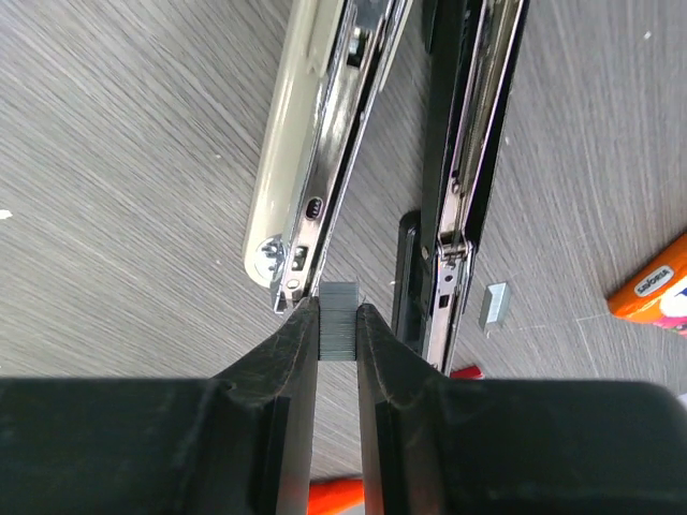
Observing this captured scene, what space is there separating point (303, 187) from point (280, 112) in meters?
0.03

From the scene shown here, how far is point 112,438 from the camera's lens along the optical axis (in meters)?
0.03

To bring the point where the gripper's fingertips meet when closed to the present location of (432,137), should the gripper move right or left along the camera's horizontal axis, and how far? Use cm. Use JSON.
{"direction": "right", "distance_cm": 3.7}

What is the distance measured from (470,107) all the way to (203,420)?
141mm

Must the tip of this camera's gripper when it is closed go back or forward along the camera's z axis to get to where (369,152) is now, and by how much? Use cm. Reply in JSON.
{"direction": "forward", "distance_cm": 2.5}

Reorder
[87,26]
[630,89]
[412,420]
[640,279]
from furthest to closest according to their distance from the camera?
[640,279]
[630,89]
[87,26]
[412,420]

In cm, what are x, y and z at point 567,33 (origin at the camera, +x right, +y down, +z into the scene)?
(8.5, -8.5, 15.8)

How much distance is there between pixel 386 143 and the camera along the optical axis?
173mm

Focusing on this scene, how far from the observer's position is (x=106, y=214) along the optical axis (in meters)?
0.17

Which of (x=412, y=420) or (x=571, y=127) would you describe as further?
(x=571, y=127)

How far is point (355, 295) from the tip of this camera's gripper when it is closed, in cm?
1.6

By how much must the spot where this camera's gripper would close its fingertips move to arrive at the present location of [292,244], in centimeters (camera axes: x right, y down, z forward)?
(-1.7, -2.3, 1.2)

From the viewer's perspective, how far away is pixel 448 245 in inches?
7.34

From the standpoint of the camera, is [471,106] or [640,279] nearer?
[471,106]

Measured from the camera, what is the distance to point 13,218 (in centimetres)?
16.0

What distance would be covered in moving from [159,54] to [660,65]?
0.20 metres

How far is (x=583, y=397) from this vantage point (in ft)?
0.11

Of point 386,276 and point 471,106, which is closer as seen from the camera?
point 471,106

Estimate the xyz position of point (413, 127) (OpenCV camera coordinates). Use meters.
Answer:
(0.028, -0.053, 0.171)

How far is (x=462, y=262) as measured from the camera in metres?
0.19

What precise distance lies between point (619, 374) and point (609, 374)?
0.01 meters

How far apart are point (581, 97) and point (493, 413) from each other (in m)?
0.19

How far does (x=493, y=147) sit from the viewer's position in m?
0.16

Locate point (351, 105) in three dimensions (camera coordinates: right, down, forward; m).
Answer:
(0.002, -0.048, 0.132)

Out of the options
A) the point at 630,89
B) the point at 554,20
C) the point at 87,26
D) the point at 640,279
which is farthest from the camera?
the point at 640,279

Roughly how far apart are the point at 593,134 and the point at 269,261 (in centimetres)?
16.0

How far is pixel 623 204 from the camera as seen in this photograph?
0.744 ft
